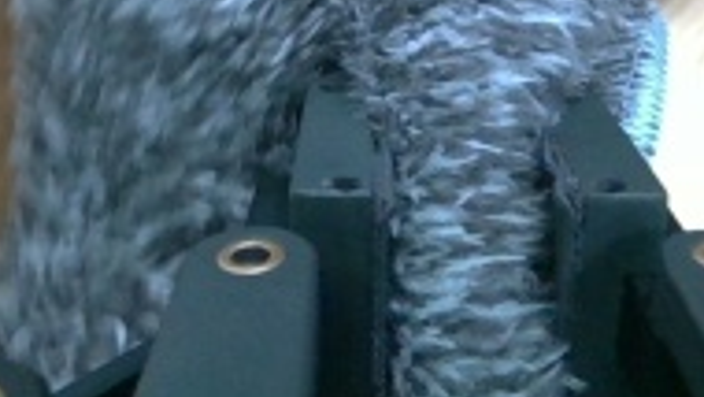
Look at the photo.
line length the grey furry cloth located at [220, 38] to the spot at [213, 146] (millimeters) = 13
depth at the grey furry cloth located at [220, 38] (millimeters) = 100
the spot at [565, 72] depth value (millimeters) = 94
nearer to lens (the spot at [213, 146] / the spot at [287, 261]) = spot at [287, 261]
range to the spot at [364, 102] (millimeters) = 94
far object the spot at [242, 354] vs the spot at [550, 220] = spot at [550, 220]
camera depth of the spot at [653, 217] (millimeters) = 79
